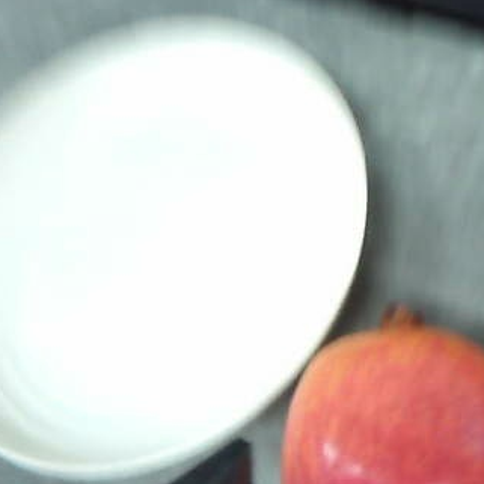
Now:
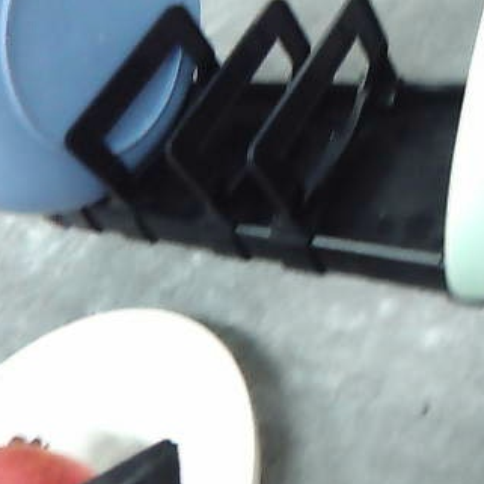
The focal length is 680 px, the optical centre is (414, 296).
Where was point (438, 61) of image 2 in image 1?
out of view
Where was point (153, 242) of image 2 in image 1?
out of view
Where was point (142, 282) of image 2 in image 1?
[199, 3]
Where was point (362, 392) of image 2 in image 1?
[455, 142]
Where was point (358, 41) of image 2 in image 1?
out of view
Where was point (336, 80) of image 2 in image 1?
out of view
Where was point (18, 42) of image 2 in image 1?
out of view
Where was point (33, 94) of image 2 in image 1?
out of view
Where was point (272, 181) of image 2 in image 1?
out of view
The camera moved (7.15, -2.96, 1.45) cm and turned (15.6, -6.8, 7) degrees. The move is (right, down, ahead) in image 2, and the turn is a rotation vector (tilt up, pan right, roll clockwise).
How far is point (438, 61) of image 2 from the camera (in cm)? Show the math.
Same point in image 1: out of view, so can't triangulate
Depth by eye ≈ 38.4 cm
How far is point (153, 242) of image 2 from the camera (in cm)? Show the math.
Same point in image 1: out of view, so can't triangulate
Depth by eye ≈ 38.8 cm
